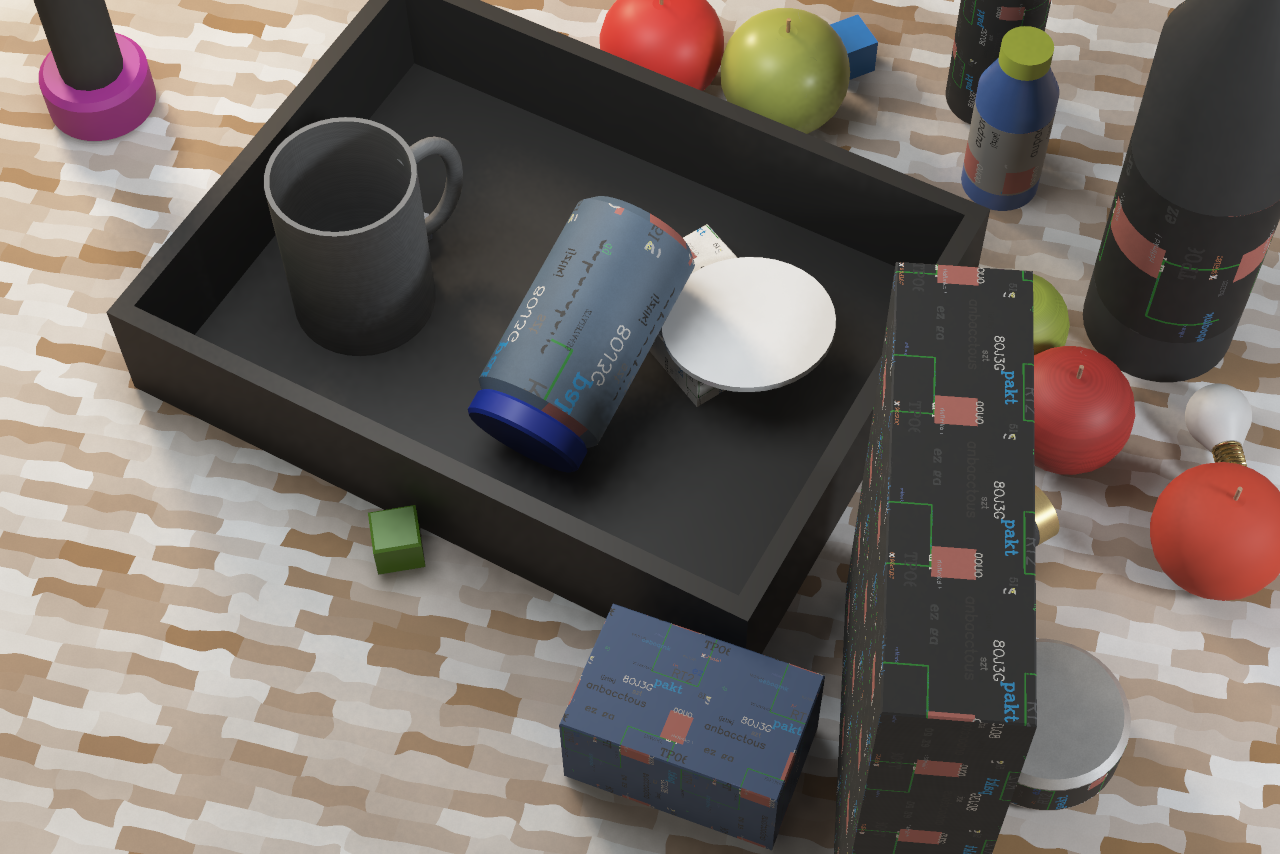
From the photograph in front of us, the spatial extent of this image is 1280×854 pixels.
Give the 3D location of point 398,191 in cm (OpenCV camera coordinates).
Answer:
(-14.0, -13.7, 123.1)

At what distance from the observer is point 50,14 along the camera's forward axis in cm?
126.0

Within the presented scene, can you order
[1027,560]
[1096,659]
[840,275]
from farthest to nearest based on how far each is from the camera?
[840,275] → [1096,659] → [1027,560]

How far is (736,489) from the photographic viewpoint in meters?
1.19

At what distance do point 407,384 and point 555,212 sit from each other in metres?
0.15

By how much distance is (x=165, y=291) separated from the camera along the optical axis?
120.2 centimetres

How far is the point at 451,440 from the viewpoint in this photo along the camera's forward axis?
3.979 feet

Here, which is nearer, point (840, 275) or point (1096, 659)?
point (1096, 659)

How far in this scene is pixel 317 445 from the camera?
1170 mm

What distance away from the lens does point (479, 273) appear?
50.26 inches

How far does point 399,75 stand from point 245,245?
0.554ft

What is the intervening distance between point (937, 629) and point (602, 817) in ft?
1.09

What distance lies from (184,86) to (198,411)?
0.26m

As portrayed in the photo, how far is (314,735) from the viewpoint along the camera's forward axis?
1.12 metres

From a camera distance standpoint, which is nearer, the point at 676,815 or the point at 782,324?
the point at 676,815

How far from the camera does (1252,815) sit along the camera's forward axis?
108.9 centimetres

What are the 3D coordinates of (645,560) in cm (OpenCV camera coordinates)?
(0.3, 6.8, 108.7)
